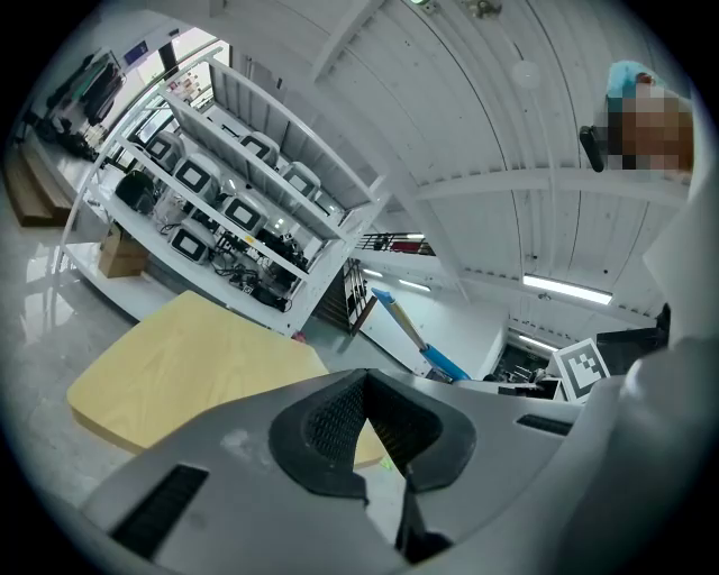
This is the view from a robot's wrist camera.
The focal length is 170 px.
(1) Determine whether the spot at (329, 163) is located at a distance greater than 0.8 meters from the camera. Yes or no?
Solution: yes
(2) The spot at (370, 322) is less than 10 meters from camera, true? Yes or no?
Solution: yes
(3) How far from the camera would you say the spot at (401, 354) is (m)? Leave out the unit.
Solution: 4.50
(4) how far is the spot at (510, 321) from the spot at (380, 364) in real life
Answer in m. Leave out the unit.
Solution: 3.73
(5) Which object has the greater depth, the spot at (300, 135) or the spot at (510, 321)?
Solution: spot at (510, 321)
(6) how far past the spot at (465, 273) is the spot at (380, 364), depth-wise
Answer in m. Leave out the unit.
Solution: 1.07
